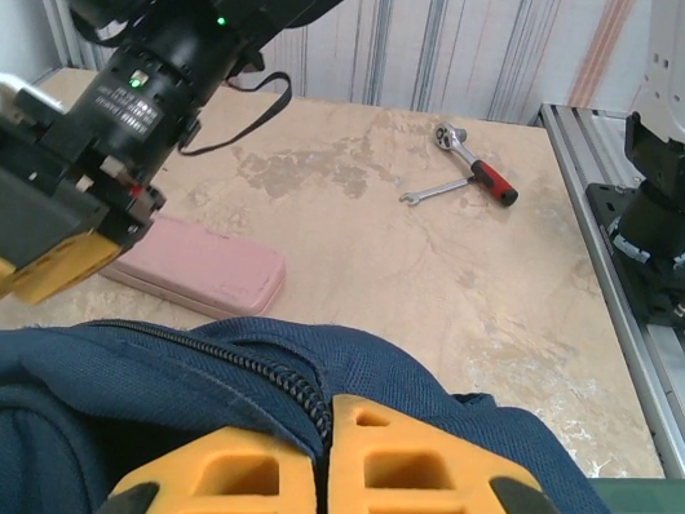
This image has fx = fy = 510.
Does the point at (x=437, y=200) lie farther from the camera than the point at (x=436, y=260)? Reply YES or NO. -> YES.
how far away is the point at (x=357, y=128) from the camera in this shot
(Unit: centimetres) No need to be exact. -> 66
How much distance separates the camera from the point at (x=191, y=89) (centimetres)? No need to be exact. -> 23
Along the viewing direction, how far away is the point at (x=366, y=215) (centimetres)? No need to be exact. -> 52
